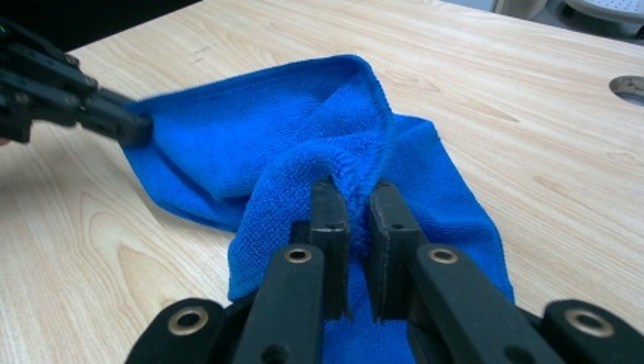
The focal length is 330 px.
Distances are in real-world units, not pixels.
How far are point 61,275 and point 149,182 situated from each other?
0.079 meters

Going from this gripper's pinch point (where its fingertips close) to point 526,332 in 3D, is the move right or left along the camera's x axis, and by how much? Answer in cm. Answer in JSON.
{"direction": "right", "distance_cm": 2.2}

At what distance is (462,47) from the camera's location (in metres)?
0.356

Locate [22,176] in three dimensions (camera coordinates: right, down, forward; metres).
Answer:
(-0.251, -0.004, 0.275)

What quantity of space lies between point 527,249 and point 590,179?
8.1cm

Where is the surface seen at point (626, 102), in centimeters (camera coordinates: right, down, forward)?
(25.7, -6.7, 27.6)

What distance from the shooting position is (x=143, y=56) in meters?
0.403

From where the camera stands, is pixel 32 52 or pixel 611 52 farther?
pixel 611 52

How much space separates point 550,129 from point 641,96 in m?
0.100

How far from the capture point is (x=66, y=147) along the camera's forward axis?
296mm

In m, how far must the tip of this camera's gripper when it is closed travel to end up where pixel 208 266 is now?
0.129

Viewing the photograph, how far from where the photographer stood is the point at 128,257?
213mm

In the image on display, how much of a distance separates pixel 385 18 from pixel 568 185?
30.1 cm

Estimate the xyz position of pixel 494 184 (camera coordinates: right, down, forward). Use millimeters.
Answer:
(120, 2, 229)

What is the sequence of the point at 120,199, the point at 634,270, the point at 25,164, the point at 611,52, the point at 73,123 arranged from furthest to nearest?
the point at 611,52 > the point at 25,164 > the point at 120,199 > the point at 73,123 > the point at 634,270

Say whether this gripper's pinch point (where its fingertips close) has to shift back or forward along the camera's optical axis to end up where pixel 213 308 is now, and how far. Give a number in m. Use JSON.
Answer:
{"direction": "back", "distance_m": 0.054}

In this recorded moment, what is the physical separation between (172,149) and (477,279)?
0.635 feet

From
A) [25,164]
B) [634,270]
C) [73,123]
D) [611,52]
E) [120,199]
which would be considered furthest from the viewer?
[611,52]

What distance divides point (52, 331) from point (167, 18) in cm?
44.4

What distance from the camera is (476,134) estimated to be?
0.264 meters

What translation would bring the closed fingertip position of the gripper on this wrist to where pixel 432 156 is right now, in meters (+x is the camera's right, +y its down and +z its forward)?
(0.071, -0.024, 0.126)

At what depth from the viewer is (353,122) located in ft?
0.569

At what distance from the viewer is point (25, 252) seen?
0.223 metres

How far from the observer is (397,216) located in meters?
0.083

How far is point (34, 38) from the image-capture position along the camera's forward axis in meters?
0.219

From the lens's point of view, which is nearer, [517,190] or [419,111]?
[517,190]

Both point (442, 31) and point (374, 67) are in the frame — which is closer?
point (374, 67)
